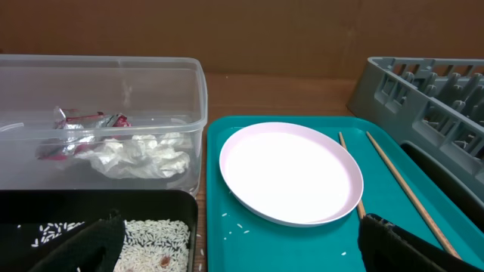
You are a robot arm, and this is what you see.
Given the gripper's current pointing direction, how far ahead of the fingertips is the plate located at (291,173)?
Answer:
0.207 m
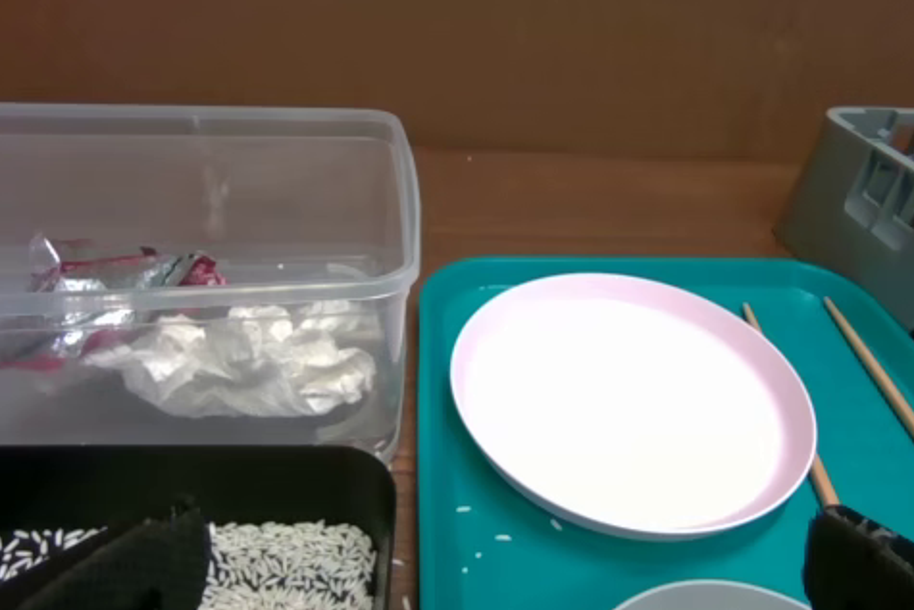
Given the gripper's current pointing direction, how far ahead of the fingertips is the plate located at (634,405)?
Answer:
0.206 m
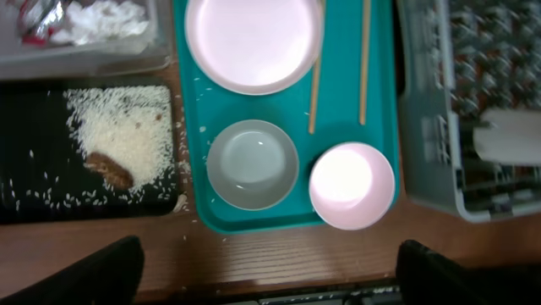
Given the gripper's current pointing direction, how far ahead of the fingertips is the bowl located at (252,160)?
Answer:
0.287 m
